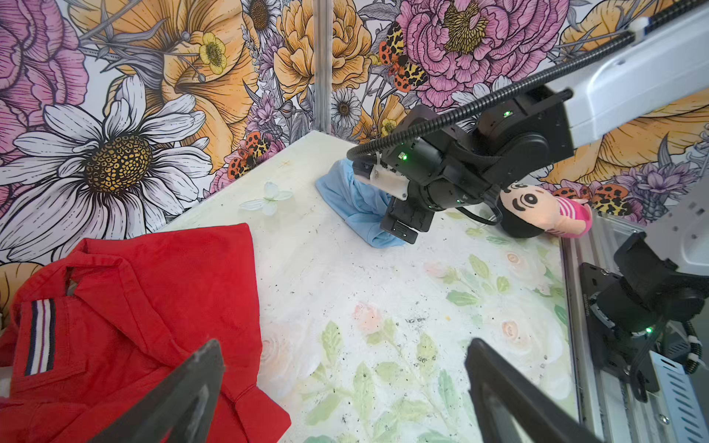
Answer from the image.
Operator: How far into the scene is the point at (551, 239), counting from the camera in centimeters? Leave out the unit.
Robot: 52.8
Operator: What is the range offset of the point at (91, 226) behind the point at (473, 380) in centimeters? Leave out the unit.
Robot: 32.2
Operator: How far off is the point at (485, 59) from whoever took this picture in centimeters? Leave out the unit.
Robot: 56.9
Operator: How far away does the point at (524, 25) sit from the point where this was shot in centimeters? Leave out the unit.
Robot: 50.8
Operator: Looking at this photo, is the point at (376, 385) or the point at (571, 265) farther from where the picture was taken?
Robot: point at (571, 265)
